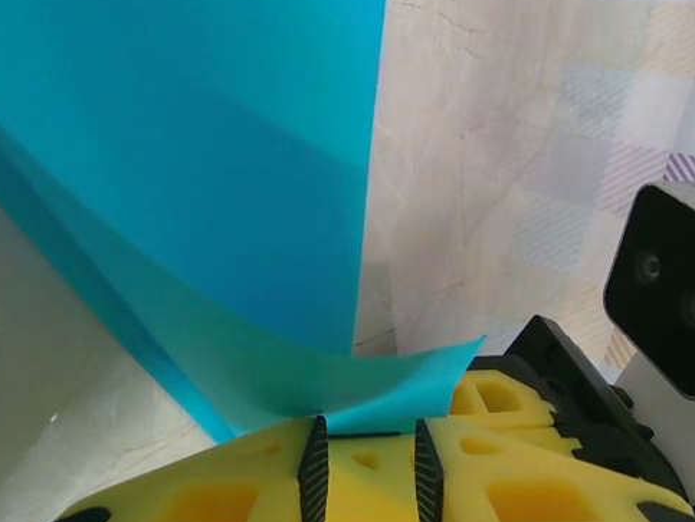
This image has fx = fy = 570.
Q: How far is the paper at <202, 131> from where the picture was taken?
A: 0.089 m.
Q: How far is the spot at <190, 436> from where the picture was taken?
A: 0.113 m.
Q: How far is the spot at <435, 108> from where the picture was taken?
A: 0.150 m.
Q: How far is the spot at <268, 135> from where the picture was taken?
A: 0.101 m.
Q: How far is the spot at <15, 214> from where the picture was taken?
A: 0.072 m.
